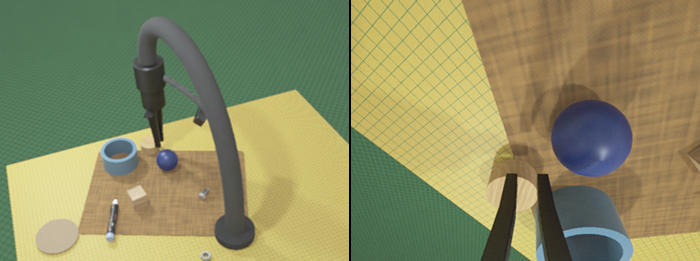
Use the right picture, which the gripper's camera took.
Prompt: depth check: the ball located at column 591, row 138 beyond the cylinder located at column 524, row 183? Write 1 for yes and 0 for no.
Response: 0

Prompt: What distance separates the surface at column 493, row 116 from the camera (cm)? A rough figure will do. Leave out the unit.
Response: 17

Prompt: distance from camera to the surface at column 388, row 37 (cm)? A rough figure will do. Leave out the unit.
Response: 14

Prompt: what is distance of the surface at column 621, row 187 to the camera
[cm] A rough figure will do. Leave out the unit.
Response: 21

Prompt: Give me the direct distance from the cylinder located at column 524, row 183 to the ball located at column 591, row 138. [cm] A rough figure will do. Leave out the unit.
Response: 8

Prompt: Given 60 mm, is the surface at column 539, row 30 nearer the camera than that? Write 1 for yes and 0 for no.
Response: 0

